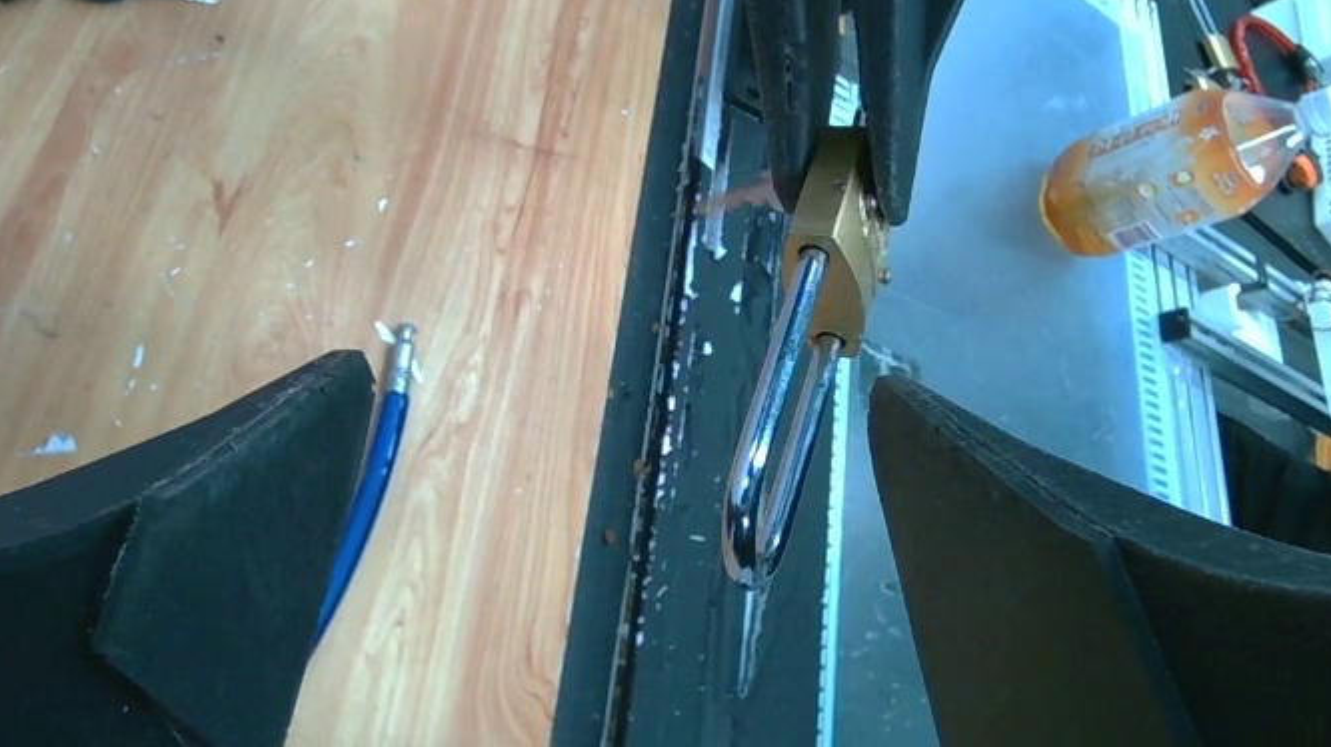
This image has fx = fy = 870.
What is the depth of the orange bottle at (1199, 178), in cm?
65.6
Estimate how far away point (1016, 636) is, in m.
0.09
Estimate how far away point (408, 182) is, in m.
0.42
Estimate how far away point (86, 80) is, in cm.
35.8
